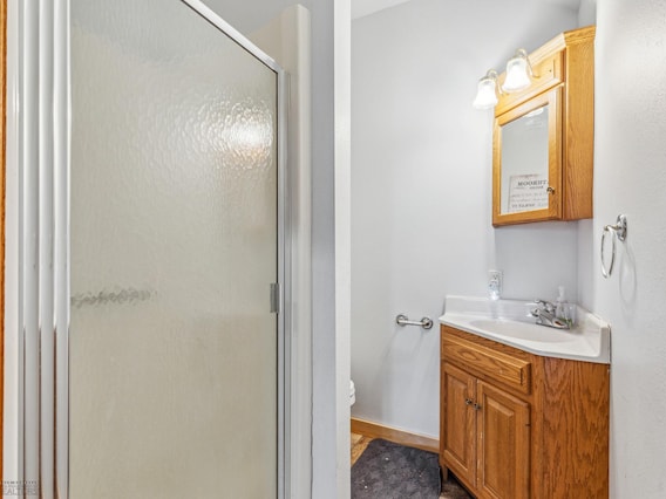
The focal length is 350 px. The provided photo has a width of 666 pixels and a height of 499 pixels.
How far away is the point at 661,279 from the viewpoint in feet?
2.44

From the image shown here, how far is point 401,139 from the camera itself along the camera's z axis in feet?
7.08

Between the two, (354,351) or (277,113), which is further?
(354,351)

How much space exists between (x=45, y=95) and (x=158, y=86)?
0.25 m

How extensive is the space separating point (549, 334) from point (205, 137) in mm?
1610

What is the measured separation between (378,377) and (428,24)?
2.20 metres

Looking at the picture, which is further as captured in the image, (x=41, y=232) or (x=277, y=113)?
(x=277, y=113)

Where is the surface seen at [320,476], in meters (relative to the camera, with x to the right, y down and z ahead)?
(-0.04, 0.70, 1.08)

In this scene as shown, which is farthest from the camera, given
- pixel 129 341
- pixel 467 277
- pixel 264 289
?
pixel 467 277

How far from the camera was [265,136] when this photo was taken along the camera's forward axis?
1.02 meters

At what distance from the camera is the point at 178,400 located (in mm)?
783

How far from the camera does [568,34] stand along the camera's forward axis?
146cm

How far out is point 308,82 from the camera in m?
1.09

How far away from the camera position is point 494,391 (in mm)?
1442

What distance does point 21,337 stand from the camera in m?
0.50

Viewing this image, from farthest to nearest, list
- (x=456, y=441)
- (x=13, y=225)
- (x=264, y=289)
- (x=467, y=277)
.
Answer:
(x=467, y=277) → (x=456, y=441) → (x=264, y=289) → (x=13, y=225)

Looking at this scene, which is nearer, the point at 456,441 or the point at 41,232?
the point at 41,232

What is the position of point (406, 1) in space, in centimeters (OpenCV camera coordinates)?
(45, -152, 213)

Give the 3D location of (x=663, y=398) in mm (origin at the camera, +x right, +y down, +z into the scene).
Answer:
(704, 319, 722)

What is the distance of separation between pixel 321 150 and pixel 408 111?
128 centimetres

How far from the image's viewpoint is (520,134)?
174 centimetres

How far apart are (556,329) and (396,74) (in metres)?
1.70

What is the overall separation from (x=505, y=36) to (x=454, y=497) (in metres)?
2.37
